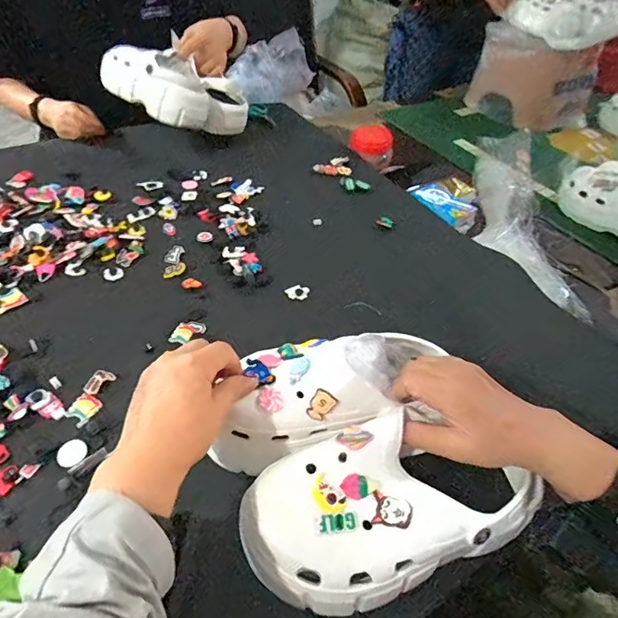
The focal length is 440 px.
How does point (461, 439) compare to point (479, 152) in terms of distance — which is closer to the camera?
point (461, 439)

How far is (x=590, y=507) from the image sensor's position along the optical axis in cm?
34.7

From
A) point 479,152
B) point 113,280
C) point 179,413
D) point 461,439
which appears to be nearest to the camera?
point 179,413

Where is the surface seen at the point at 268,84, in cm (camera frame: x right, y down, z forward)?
(-14.4, -78.9, 151.8)

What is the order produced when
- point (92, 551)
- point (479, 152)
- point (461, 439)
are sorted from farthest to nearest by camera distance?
point (479, 152), point (461, 439), point (92, 551)

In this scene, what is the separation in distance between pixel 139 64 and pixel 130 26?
1.190 feet

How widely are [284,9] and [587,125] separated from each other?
1.083m

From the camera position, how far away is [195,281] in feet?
1.925

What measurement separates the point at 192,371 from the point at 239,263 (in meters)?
0.312

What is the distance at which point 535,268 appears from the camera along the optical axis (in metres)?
0.817

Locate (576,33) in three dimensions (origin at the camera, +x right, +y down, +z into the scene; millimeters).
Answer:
(714, -735, 1171)

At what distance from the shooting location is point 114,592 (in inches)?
9.00

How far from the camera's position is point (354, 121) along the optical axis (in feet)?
4.900

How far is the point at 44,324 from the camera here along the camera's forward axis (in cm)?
52.6

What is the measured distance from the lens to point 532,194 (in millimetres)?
959

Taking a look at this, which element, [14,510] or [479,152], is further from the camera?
[479,152]

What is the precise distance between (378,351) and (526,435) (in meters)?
0.130

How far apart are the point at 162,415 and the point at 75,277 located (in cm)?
37.9

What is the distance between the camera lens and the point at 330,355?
0.389 m

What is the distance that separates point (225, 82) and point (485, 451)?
827mm

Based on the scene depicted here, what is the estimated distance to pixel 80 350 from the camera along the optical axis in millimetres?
508

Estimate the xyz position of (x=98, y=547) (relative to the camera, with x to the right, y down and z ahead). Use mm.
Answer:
(-114, 128, 240)

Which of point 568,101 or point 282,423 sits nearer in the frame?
point 282,423
